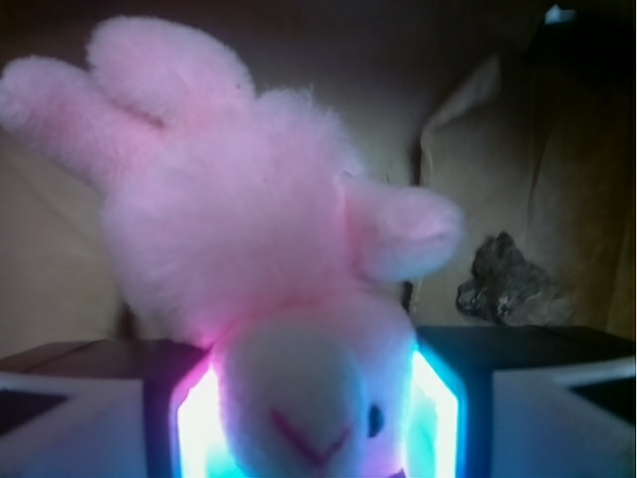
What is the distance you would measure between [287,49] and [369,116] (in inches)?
1.48

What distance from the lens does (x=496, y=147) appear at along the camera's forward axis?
0.390ft

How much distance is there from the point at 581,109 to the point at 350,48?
3.40 inches

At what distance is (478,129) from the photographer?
4.60 inches

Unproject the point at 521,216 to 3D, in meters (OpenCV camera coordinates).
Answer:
(0.083, -0.010, 0.121)

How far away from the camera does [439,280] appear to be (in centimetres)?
12.4

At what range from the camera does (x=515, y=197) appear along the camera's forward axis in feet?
0.396

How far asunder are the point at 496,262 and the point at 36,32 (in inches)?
7.22

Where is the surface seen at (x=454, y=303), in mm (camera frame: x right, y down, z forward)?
(59, 23, 126)

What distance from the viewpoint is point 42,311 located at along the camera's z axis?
111 millimetres

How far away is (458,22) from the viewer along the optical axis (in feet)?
0.361

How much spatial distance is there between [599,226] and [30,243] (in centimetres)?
20.3

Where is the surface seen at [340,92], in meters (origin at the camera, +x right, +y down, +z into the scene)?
(0.014, -0.055, 0.118)

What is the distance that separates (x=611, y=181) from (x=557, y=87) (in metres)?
0.039

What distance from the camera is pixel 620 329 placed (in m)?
0.103

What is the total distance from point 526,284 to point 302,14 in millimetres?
121

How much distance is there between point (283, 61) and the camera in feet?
0.373

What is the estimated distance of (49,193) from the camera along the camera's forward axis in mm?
108
